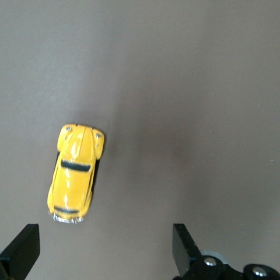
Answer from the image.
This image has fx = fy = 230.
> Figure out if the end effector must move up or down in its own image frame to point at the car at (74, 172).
Seen from the hand camera, aiming at the car at (74, 172) calls for a shift up.
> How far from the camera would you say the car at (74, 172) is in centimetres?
The range from the camera to the car at (74, 172) is 23.2 centimetres.
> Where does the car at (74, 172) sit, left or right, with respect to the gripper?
To center on the car at (74, 172), the arm must translate left.
